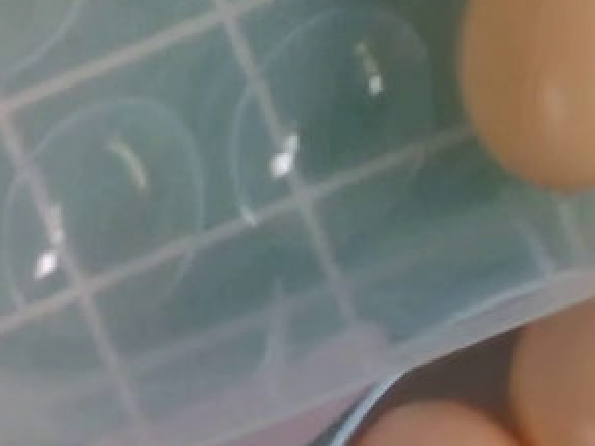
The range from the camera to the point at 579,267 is 0.252 metres.
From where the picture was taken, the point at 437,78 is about 0.245 metres away.
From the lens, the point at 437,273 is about 0.254 metres away.
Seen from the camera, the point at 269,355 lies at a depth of 0.260 metres.
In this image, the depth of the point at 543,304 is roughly 0.236 metres.
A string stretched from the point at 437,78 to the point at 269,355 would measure 0.067 metres.
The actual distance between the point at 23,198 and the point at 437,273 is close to 0.085 metres.
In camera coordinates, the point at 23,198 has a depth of 0.255 metres.
